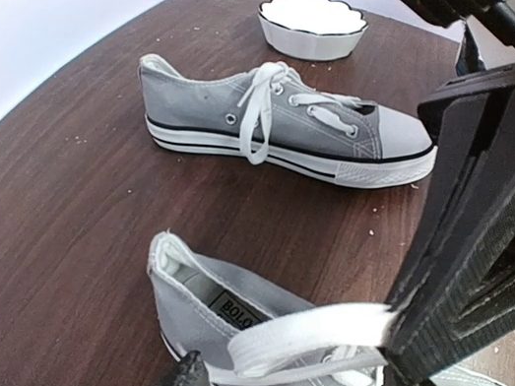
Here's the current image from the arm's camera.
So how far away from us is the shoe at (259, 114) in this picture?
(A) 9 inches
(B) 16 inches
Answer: A
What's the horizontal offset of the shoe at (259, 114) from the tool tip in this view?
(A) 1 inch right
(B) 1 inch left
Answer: B
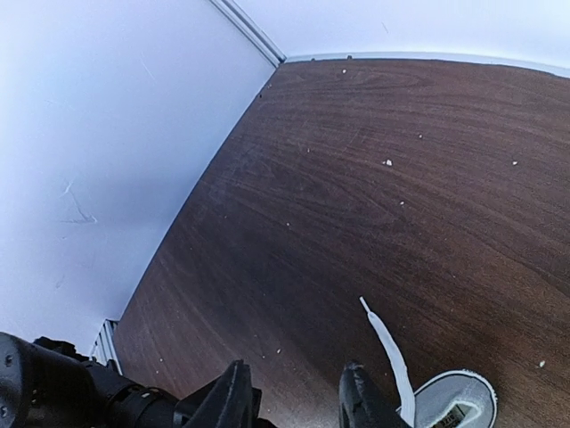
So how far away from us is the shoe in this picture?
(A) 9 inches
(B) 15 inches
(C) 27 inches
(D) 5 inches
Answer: D
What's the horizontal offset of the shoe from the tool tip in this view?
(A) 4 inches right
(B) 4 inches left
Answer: A
